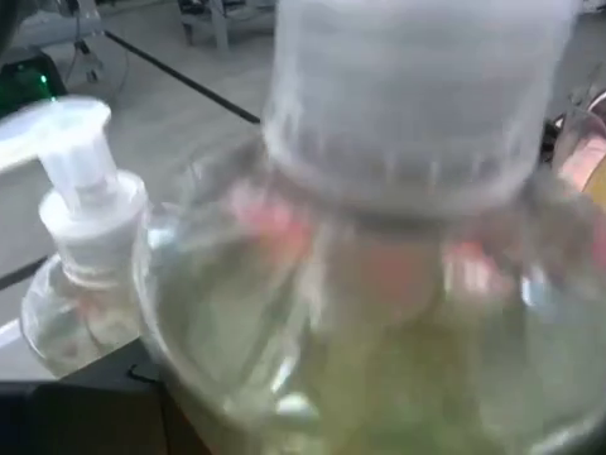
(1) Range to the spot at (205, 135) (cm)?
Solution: 237.2 centimeters
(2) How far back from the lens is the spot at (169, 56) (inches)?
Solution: 133.0 inches
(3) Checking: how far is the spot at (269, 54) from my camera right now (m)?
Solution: 3.269 meters
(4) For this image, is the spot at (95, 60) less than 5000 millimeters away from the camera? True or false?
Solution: true
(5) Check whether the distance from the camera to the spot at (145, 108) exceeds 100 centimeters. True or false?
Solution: true
